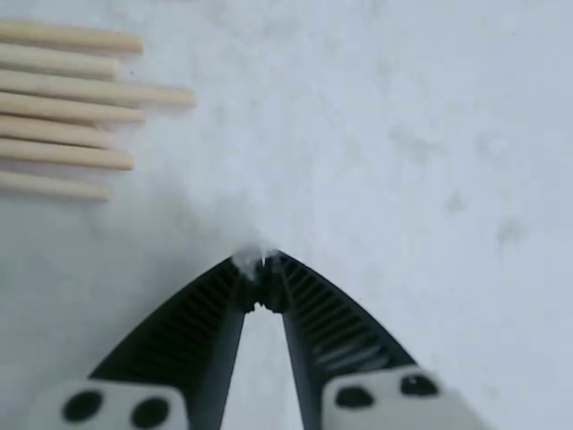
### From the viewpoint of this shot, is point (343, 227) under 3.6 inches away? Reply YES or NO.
NO.

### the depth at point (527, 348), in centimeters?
The camera is 16.9 centimeters from point (527, 348).

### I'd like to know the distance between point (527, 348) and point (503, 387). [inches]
approx 0.8 inches

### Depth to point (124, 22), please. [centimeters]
Point (124, 22) sits about 12.7 centimeters away.

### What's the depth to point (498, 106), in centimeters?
About 16.8 centimeters.

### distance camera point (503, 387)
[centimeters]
Its depth is about 16.5 centimeters.

